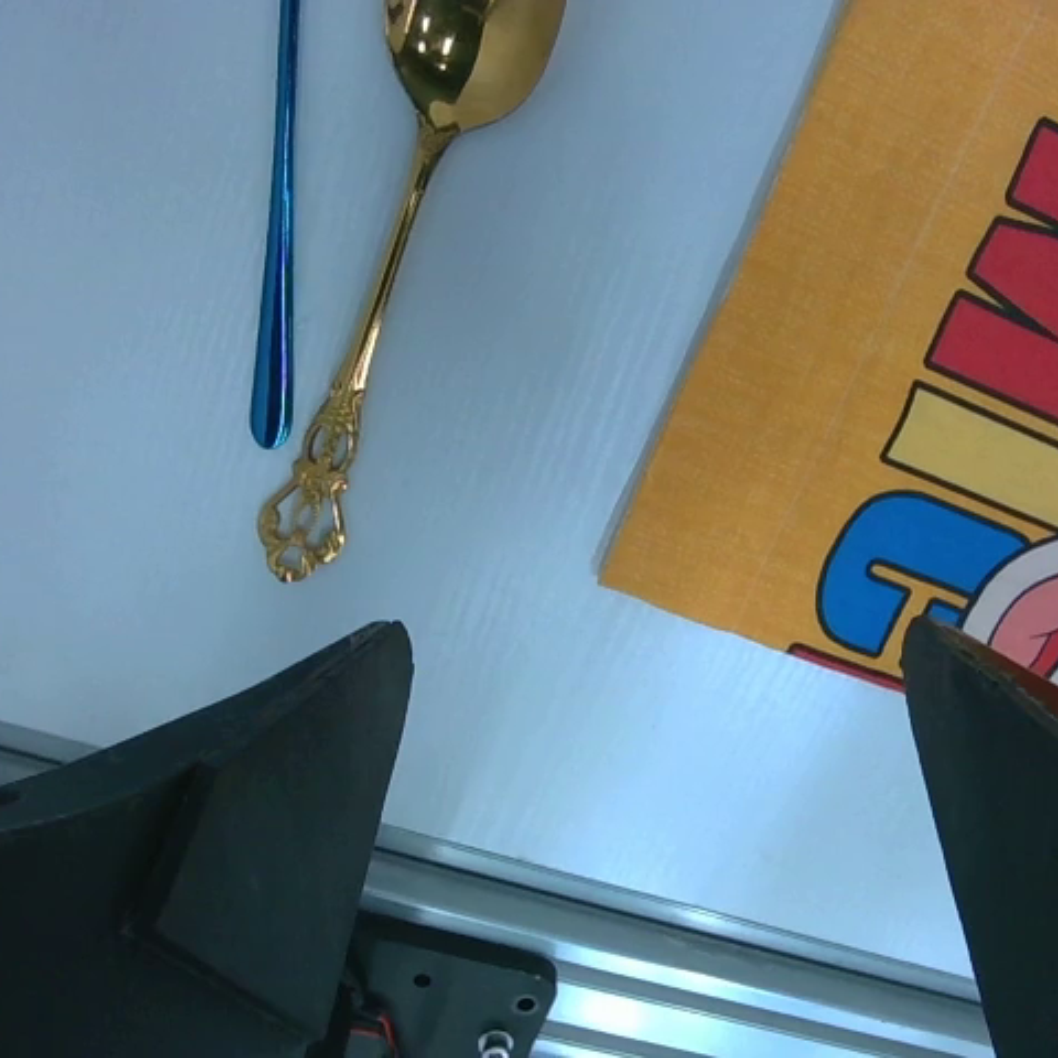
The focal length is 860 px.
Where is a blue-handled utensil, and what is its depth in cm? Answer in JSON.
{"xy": [272, 397], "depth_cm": 24.9}
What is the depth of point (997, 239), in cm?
25.1
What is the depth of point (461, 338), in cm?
24.8
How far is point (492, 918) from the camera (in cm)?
31.4
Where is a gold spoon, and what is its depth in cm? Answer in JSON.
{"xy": [468, 56], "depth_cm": 21.2}
